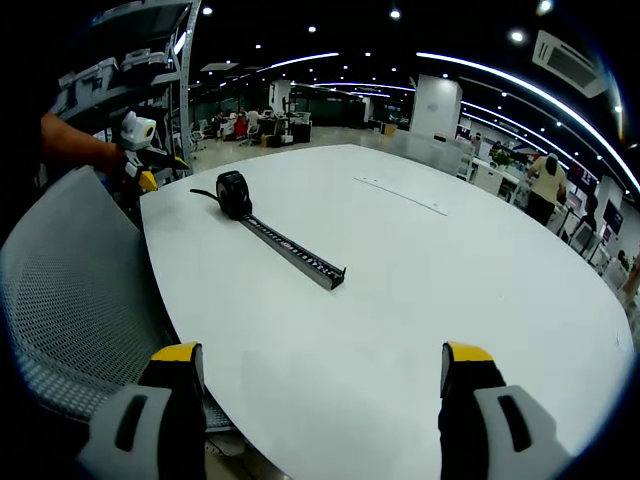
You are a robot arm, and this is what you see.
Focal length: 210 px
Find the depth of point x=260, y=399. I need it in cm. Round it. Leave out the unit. 15
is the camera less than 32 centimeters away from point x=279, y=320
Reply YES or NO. YES
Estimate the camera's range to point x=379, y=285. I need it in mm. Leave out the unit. 280
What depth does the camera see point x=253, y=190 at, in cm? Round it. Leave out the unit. 51
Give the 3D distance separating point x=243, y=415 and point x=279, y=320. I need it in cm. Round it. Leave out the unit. 12
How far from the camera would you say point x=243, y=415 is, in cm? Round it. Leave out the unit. 13
